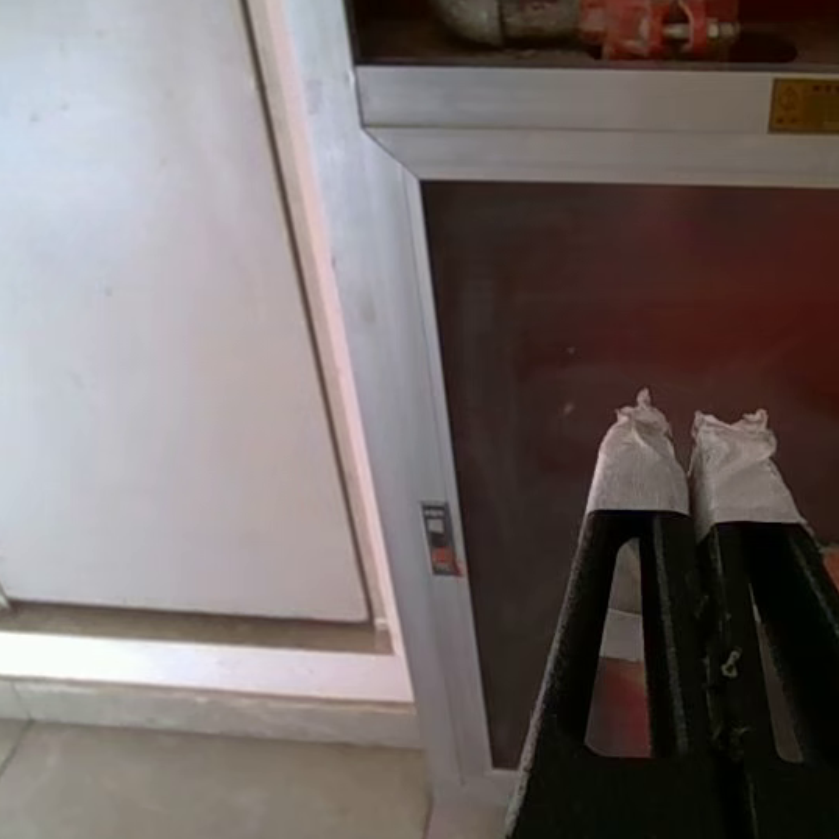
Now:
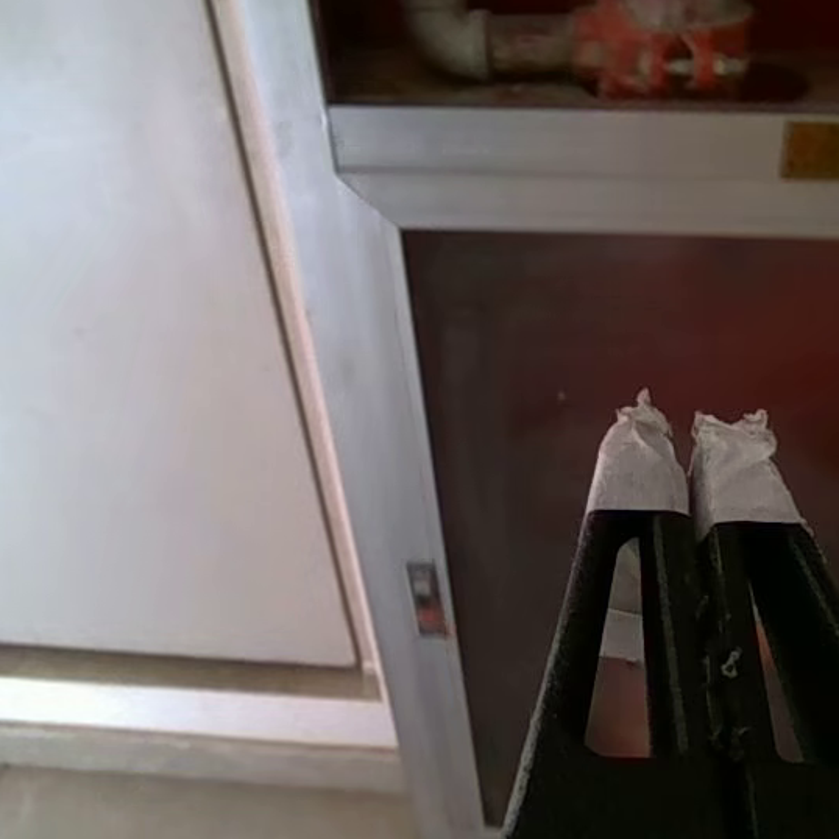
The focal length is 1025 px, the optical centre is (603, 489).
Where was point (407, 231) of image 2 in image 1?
[427, 182]
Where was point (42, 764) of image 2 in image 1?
[66, 720]
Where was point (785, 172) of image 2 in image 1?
[773, 126]
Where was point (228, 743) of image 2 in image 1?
[245, 697]
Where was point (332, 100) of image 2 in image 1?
[359, 60]
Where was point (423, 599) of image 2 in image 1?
[436, 538]
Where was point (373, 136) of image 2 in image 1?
[396, 93]
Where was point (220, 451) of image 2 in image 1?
[242, 409]
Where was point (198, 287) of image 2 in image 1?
[224, 250]
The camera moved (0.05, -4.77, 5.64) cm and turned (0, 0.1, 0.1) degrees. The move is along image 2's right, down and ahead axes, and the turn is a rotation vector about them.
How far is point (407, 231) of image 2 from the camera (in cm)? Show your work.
Match in image 1: (427, 182)
Lens distortion: small
Corrected for the turn = (427, 182) rotated by (0, -0.1, -0.1) degrees = (425, 182)
Parallax in y = 182 − 231 = -49 px
Pixels from centre = 182 − 489 = -307 px
Depth = (focal length × move down − pixels from centre × move ahead) ÷ parallax = (1025 × (-4.77) − (-307) × 5.64) ÷ (-49) = (-4889.25 − (-1731.48)) ÷ (-49) = -3157.77 ÷ (-49) = 64.4 cm
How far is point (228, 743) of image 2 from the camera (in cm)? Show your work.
Match in image 1: (245, 697)
Lens distortion: small
Corrected for the turn = (245, 697) rotated by (0, -0.1, -0.1) degrees = (243, 698)
Parallax in y = 698 − 743 = -45 px
Pixels from centre = 698 − 489 = 209 px
Depth = (focal length × move down − pixels from centre × move ahead) ÷ parallax = (1025 × (-4.77) − 209 × 5.64) ÷ (-45) = (-4889.25 − 1178.76) ÷ (-45) = -6068.01 ÷ (-45) = 134.8 cm
